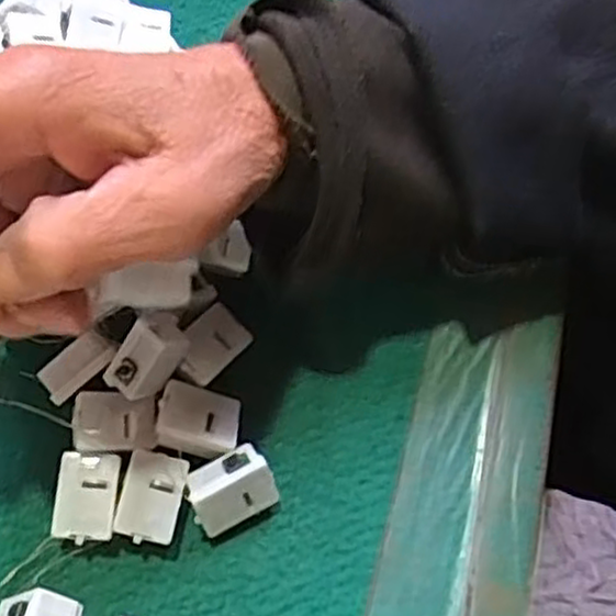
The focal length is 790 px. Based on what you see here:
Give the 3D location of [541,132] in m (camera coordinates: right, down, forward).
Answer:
(0.075, -0.058, 0.259)

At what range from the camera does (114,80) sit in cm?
19.1

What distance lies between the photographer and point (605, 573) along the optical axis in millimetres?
846

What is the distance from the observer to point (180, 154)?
0.19m

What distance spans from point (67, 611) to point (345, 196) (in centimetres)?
14.6

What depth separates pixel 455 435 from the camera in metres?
0.29

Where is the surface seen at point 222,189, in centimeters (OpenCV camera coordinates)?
(-2.2, -3.1, 19.8)

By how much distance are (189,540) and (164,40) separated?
185mm

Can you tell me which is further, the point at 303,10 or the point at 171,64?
the point at 303,10

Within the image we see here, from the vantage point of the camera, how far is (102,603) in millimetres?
255

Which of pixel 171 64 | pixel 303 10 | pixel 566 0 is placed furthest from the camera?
pixel 566 0

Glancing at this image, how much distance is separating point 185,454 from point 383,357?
8.2cm

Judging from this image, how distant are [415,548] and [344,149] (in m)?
0.14

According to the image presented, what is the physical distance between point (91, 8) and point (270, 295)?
129mm

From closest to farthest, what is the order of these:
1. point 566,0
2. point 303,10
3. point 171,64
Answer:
point 171,64
point 303,10
point 566,0

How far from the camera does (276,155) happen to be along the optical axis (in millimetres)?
217

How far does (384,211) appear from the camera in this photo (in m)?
0.25

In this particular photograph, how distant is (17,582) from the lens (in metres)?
0.25

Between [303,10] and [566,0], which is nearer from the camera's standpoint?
[303,10]

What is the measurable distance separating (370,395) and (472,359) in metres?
0.04

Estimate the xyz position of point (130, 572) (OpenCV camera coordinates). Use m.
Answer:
(-0.059, 0.085, 0.259)

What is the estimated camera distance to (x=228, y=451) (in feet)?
0.86
